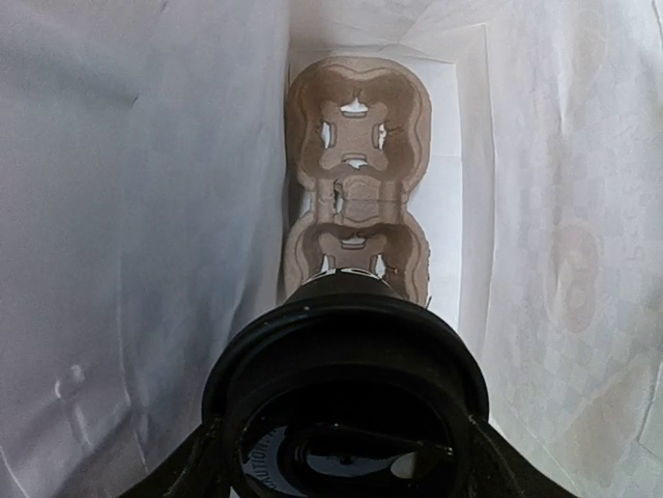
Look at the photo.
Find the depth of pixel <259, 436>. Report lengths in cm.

7.4 cm

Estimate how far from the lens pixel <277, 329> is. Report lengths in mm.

84 mm

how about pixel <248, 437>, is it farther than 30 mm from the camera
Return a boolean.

true

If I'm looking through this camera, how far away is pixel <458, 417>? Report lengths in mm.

75 mm

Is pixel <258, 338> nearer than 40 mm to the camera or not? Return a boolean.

false

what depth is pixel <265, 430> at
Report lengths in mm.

74 mm

